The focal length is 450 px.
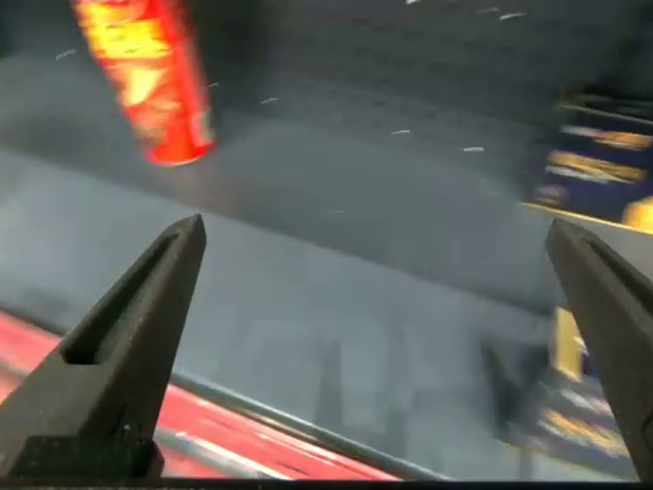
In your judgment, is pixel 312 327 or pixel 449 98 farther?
pixel 449 98

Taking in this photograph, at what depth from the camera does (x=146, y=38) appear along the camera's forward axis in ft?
1.142

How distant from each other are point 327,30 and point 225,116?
5.83 inches

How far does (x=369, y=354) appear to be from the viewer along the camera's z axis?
12.58 inches

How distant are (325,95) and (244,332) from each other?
274 millimetres

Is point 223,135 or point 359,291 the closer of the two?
point 359,291

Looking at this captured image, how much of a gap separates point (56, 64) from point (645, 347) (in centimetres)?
66.0

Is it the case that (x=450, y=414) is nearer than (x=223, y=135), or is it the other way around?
(x=450, y=414)

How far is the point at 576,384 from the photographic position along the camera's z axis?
20.8 cm

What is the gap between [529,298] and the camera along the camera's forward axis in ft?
1.134

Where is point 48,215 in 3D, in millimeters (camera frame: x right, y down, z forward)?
(-250, -26, 409)

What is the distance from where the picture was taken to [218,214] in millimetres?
408

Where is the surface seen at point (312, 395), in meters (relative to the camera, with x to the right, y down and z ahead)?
(-0.009, 0.102, 0.302)

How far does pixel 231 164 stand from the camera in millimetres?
452

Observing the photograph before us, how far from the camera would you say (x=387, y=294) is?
35.0cm

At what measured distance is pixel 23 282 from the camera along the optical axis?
0.366 m

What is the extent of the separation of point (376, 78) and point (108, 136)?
285 millimetres

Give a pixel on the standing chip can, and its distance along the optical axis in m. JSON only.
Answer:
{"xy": [147, 75], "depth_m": 0.370}
